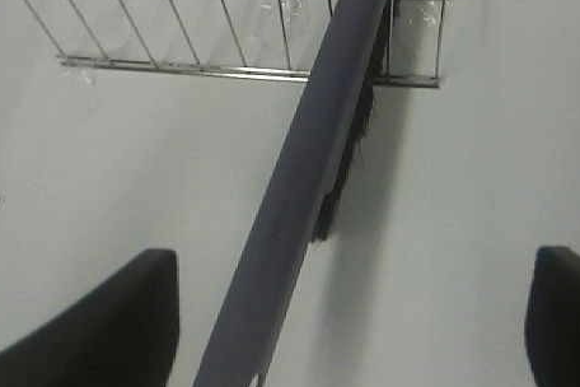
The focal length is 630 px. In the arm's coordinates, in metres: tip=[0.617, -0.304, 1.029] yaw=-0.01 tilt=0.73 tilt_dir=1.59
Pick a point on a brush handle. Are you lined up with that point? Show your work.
Brush handle: pixel (241, 346)
Spot straight below the gripper: (353, 346)
Offset right in the image ≈ -0.050 m
Offset up in the image ≈ -0.004 m
Image right, in the arm's axes = (cos(yaw), sin(yaw)) = (cos(-0.01), sin(-0.01)) = (1.000, -0.010)
Image up, in the arm's axes = (-sin(yaw), cos(yaw)) = (0.010, 1.000)
Move = offset right * image right + offset up * image up = -0.050 * (1.000, -0.010) + (-0.004) * (0.010, 1.000) = (-0.050, -0.004) m
New position = tip + move = (0.617, -0.304) + (-0.050, -0.004) = (0.567, -0.308) m
Distance to move = sqrt((-0.050)^2 + (-0.004)^2) = 0.050 m
Lined up (within 0.02 m)? 0.050 >= 0.02, so no
